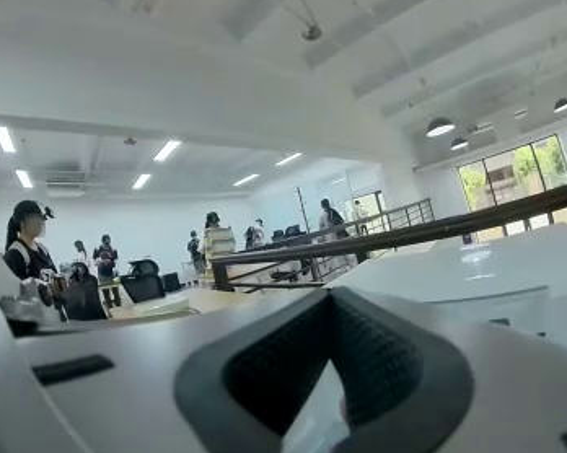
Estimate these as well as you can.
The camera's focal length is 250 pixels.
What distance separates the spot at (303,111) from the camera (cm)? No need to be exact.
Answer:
353 centimeters
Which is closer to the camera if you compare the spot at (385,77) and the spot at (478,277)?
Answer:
The spot at (478,277)
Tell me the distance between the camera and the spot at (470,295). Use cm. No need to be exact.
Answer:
23 centimeters
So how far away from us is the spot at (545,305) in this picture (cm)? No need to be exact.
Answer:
17 centimeters
